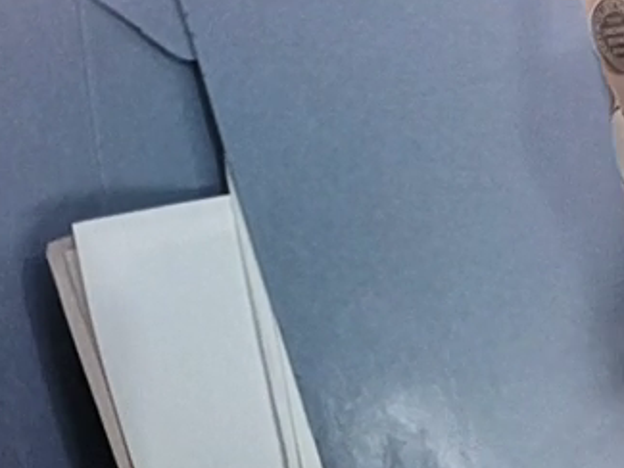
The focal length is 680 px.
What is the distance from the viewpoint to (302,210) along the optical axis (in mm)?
109

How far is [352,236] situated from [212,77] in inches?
1.38

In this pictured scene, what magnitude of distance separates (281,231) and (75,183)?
3.3 centimetres

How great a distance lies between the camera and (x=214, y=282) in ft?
0.312

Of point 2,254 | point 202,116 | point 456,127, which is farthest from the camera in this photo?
point 456,127

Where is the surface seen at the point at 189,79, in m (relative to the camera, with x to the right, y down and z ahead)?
(-0.020, -0.025, 0.106)

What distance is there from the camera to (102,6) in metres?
0.101

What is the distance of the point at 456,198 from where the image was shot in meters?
0.127

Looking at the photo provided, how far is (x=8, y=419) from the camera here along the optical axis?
3.24 inches

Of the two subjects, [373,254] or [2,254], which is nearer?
[2,254]

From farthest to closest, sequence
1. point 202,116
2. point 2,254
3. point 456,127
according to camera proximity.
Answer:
point 456,127
point 202,116
point 2,254

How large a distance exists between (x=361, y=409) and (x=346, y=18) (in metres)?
0.069

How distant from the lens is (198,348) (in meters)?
0.092

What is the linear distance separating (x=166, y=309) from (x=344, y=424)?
0.122 ft

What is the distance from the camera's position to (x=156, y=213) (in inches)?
3.58

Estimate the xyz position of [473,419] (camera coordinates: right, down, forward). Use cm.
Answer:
(3.2, 3.6, 12.7)

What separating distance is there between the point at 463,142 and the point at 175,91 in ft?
0.186

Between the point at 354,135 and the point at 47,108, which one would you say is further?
the point at 354,135

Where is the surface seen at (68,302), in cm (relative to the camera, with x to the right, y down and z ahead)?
(-3.1, 0.8, 8.3)

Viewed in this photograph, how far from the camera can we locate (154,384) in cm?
8.6

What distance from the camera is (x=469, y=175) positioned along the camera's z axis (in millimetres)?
130

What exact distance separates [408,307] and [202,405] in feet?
0.146

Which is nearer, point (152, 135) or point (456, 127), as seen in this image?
point (152, 135)
